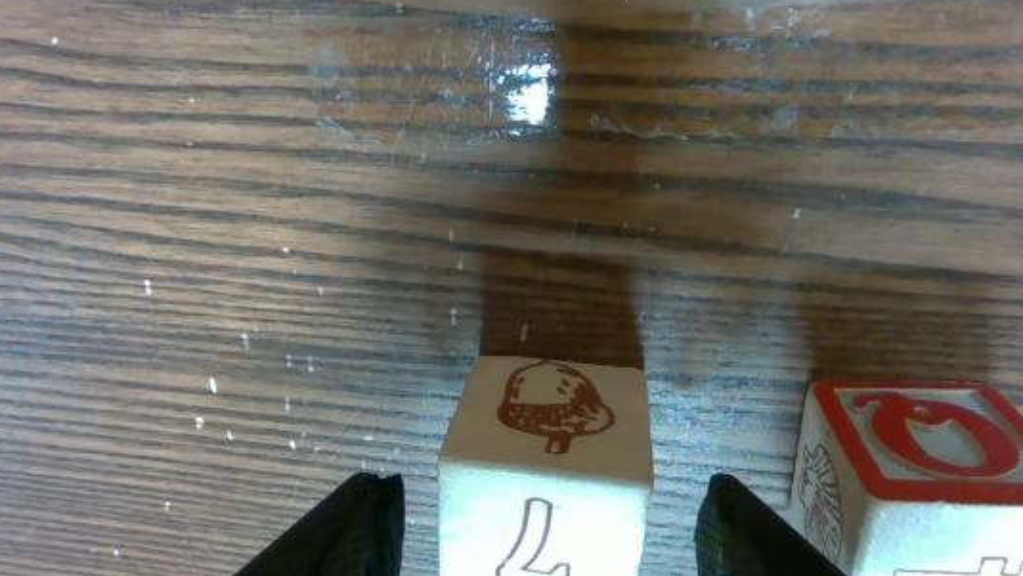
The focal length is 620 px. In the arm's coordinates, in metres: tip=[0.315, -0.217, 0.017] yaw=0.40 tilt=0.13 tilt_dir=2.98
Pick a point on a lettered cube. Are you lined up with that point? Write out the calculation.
Lettered cube: pixel (953, 511)
Spot straight below the gripper: (521, 510)
Offset right in the image ≈ 0.056 m
Offset up in the image ≈ 0.012 m
Image right, in the arm's axes = (cos(yaw), sin(yaw)) = (cos(0.40), sin(0.40)) = (0.921, 0.389)
Image up, in the arm's axes = (-sin(yaw), cos(yaw)) = (-0.389, 0.921)
Move = offset right × image right + offset up × image up = 0.056 × (0.921, 0.389) + 0.012 × (-0.389, 0.921) = (0.047, 0.033) m
Goal = tip + move = (0.315, -0.217) + (0.047, 0.033) = (0.362, -0.184) m
Length of the move = √(0.047² + 0.033²) = 0.057 m
Lined up (within 0.02 m)? 0.057 ≥ 0.02, so no
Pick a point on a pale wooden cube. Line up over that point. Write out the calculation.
Pale wooden cube: pixel (545, 464)
Spot straight below the gripper: (521, 510)
Offset right in the image ≈ 0.003 m
Offset up in the image ≈ 0.013 m
Image right, in the arm's axes = (cos(yaw), sin(yaw)) = (cos(0.40), sin(0.40)) = (0.921, 0.389)
Image up, in the arm's axes = (-sin(yaw), cos(yaw)) = (-0.389, 0.921)
Move = offset right × image right + offset up × image up = 0.003 × (0.921, 0.389) + 0.013 × (-0.389, 0.921) = (-0.002, 0.013) m
Goal = tip + move = (0.315, -0.217) + (-0.002, 0.013) = (0.313, -0.204) m
Length of the move = √((-0.002)² + 0.013²) = 0.013 m
Already lined up (within 0.02 m)? 0.013 < 0.02, so yes
